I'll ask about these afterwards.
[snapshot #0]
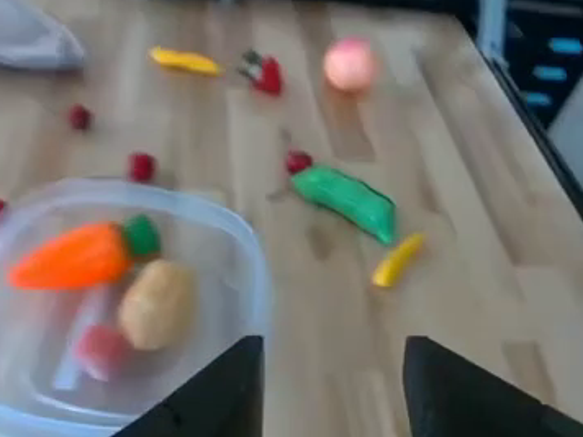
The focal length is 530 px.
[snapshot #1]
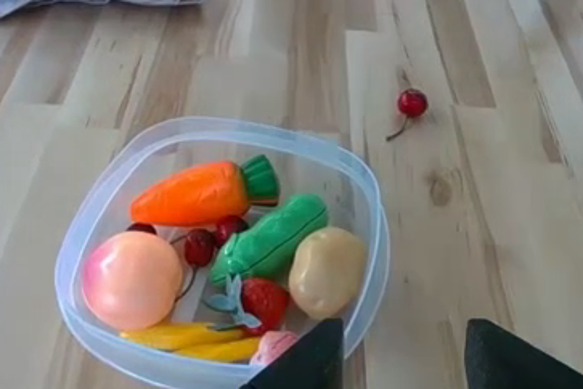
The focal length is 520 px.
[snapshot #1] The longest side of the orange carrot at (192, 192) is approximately 9.1 cm.
